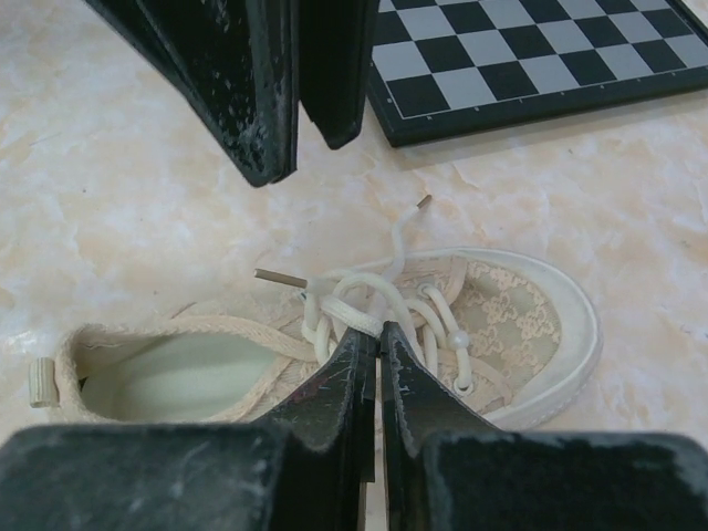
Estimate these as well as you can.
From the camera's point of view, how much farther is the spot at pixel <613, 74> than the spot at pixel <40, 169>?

2.0 in

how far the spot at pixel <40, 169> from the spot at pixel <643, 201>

15.4 in

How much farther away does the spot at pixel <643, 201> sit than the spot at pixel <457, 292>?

3.9 in

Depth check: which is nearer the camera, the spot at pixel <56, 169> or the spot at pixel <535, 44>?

the spot at pixel <56, 169>

